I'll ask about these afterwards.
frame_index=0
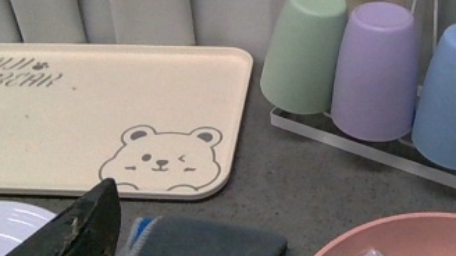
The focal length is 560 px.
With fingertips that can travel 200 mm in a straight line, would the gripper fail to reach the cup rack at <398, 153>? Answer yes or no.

yes

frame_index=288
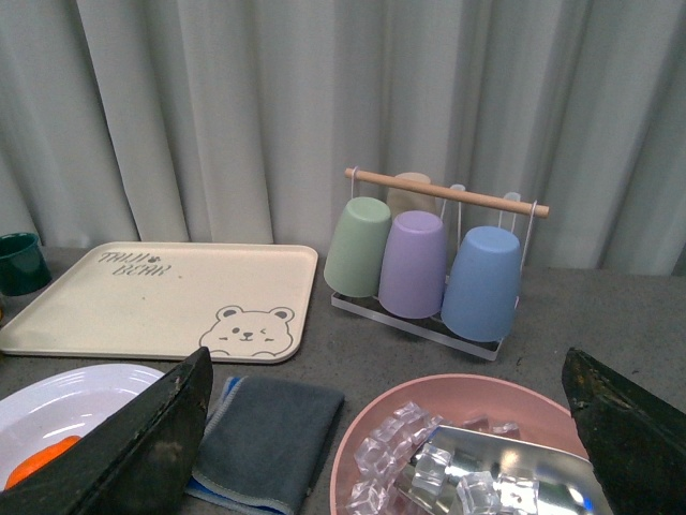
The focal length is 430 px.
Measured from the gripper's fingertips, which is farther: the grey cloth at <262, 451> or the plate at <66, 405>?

plate

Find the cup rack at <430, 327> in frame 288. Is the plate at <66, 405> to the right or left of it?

left

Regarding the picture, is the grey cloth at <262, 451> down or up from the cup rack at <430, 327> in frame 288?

down

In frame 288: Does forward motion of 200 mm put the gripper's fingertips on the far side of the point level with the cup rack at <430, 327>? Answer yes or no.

no

